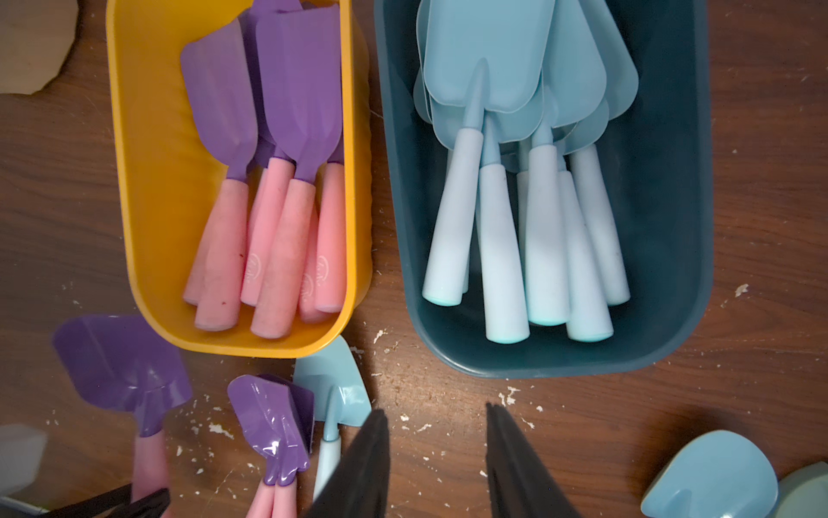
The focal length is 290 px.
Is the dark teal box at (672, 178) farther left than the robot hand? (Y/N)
N.

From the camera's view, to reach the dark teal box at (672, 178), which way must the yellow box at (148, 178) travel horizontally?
Right.

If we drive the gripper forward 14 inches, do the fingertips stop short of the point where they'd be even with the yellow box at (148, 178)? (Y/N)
N.

